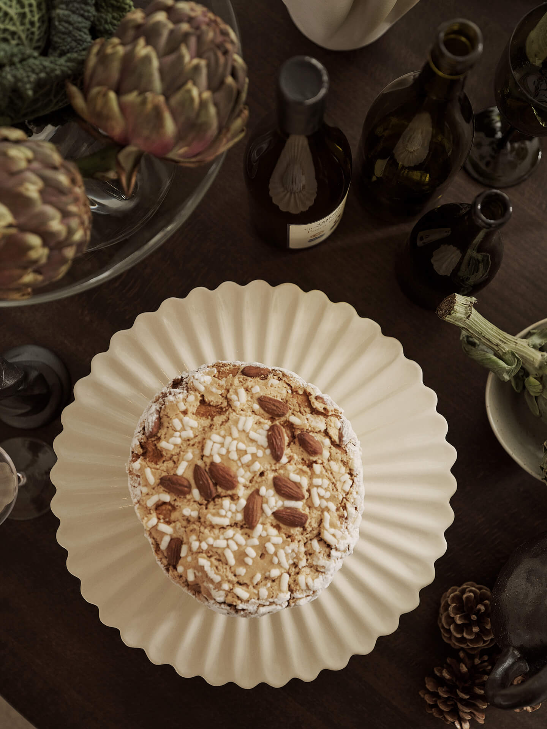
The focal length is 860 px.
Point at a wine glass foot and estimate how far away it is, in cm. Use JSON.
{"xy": [503, 157], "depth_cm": 75.7}
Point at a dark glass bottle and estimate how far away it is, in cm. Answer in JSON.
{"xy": [419, 129], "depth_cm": 66.5}
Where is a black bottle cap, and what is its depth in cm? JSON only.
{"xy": [301, 95], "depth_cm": 53.7}
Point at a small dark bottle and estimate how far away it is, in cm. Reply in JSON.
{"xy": [298, 162], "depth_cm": 64.6}
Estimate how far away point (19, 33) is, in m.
0.499
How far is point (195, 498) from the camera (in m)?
0.641
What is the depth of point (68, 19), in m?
0.504
